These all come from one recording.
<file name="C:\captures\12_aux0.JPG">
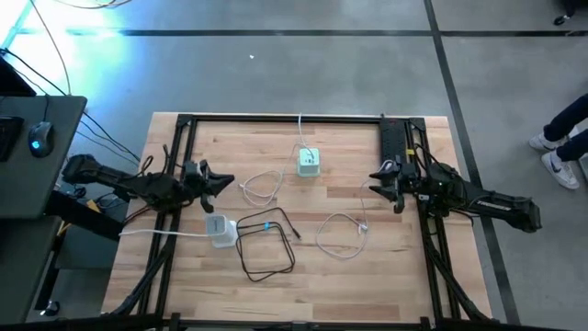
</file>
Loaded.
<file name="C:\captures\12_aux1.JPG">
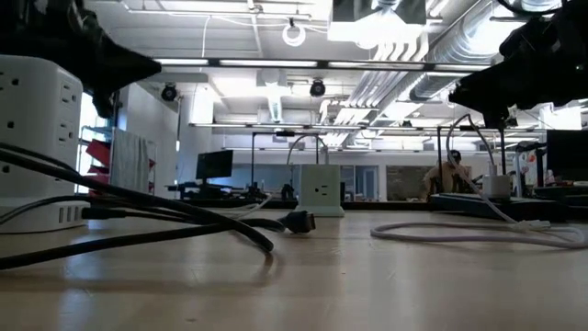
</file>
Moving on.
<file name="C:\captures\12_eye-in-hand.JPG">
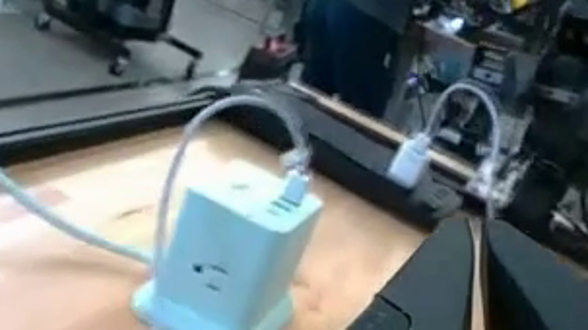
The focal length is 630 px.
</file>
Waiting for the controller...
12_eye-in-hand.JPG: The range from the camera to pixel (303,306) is 46.4 cm.
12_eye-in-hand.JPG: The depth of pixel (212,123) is 73.6 cm.
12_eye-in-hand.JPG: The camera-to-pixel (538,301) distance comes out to 7.1 cm.
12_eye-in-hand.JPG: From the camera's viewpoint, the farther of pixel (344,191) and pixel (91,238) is pixel (344,191).
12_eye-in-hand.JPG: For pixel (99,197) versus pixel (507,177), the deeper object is pixel (507,177).
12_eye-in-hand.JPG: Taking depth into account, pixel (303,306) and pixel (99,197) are 17.9 cm apart.
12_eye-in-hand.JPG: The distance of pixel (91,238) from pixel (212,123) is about 30.3 cm.
